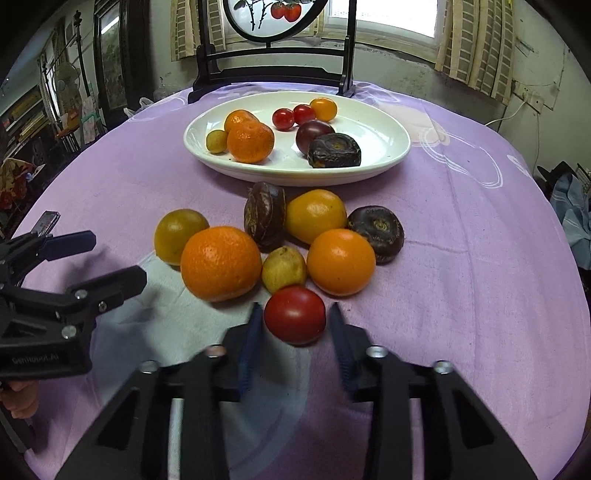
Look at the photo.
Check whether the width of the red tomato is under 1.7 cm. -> no
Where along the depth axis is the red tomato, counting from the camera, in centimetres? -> 10.3 cm
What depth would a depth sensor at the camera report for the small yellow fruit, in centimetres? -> 11.8 cm
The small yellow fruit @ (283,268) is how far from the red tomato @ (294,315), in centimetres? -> 2.6 cm
